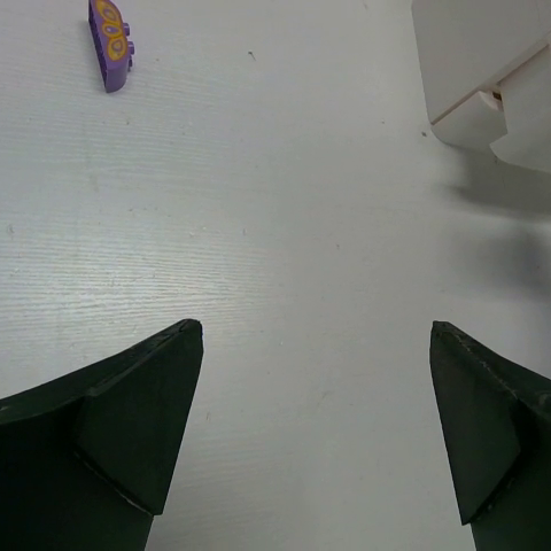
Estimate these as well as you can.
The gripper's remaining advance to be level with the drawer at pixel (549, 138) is 27cm.
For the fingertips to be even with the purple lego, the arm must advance 27cm.
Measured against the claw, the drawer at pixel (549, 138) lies right.
